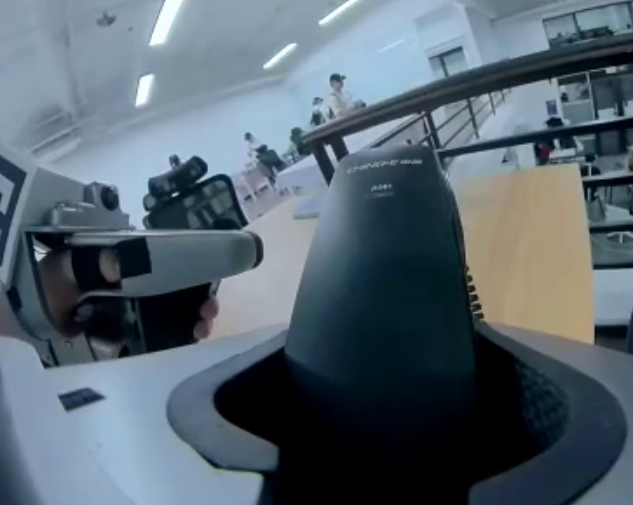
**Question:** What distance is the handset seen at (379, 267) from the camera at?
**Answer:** 94 mm.

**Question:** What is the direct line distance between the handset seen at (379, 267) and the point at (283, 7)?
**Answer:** My estimate is 5527 mm.

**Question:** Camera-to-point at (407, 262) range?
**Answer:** It's 92 mm away.

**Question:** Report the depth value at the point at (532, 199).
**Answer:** The point at (532, 199) sits about 378 mm away.

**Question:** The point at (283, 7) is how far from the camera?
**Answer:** Estimated at 3558 mm.

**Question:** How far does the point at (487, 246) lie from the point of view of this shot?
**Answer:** 364 mm, roughly.

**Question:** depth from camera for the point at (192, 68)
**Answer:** I'd estimate 4538 mm.

